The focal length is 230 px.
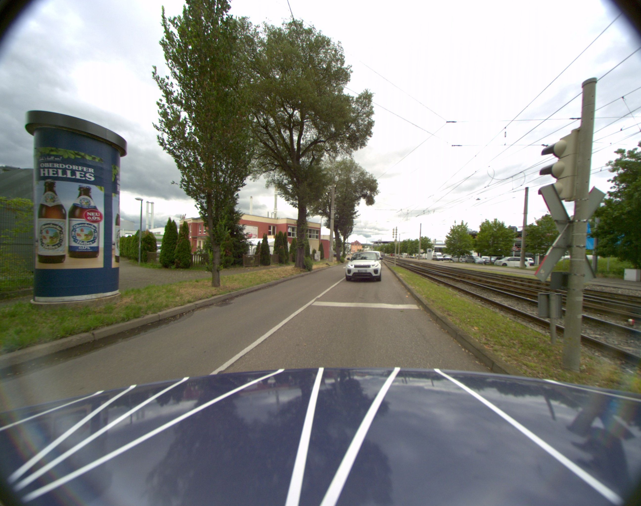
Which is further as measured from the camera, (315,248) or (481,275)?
(315,248)

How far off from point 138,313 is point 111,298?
0.93 metres

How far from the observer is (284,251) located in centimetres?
2351

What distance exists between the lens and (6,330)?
4020 mm

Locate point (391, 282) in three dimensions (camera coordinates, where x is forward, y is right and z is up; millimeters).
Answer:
(12016, 3720, -1450)

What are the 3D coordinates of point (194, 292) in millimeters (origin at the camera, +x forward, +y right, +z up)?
(7993, -4507, -1302)

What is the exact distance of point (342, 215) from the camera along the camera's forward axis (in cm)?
3200

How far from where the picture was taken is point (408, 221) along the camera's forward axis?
30.9 m

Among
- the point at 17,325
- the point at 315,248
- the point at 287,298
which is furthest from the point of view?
the point at 315,248

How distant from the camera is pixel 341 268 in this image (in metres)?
23.4

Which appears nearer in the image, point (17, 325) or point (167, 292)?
point (17, 325)

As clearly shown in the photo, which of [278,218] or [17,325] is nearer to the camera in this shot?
[17,325]

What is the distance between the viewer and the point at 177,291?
7.80 metres

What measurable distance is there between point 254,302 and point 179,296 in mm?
2352

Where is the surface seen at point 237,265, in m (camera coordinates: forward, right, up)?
(18.05, -6.74, -0.81)

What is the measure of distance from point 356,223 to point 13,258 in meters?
29.8

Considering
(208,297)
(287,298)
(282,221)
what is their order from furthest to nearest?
(282,221) > (287,298) > (208,297)

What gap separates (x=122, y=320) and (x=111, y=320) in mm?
329

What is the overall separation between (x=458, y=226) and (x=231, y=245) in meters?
52.5

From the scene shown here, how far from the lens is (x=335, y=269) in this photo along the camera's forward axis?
2249 centimetres

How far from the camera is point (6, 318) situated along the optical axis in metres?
4.41

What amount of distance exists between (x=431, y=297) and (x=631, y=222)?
20.3 metres

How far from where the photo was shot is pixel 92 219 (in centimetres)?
503
